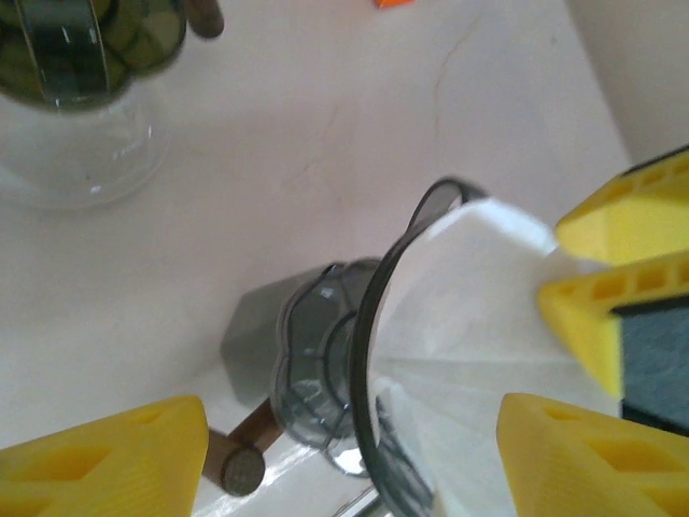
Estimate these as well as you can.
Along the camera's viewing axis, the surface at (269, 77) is 31 cm out.
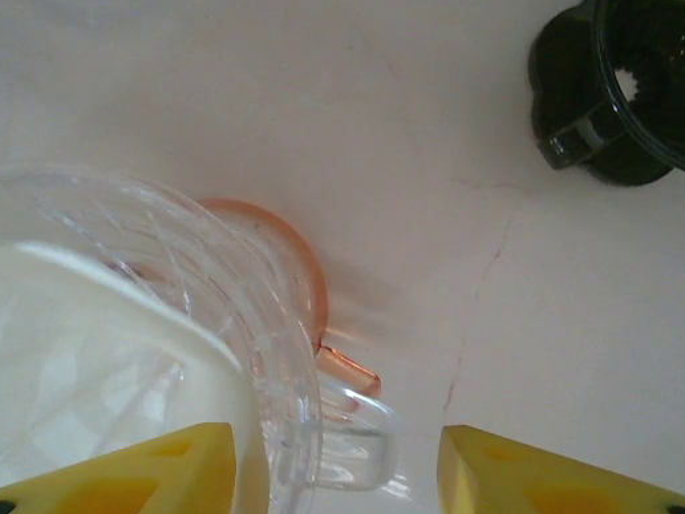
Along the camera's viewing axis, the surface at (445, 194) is 26 cm out.
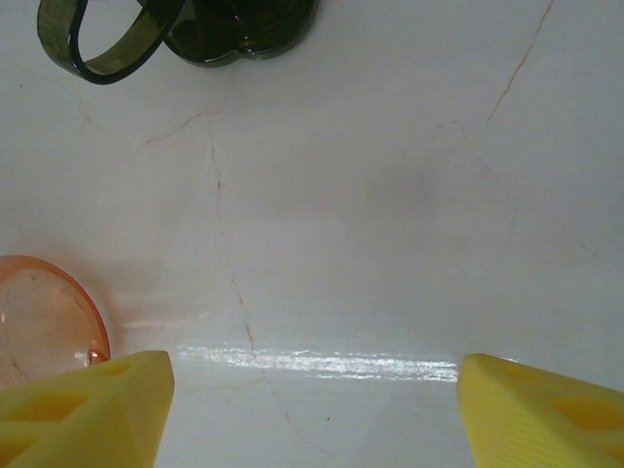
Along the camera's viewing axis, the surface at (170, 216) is 19 cm out.
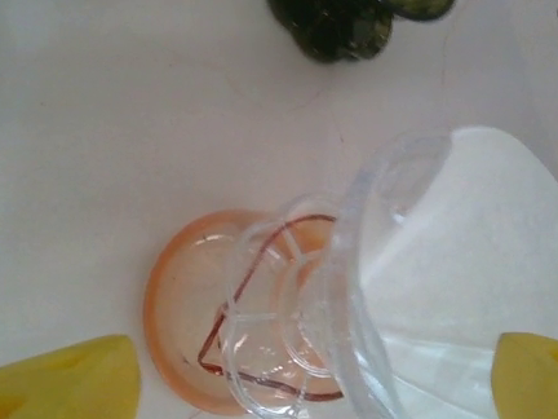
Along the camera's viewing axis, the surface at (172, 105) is 29 cm out.
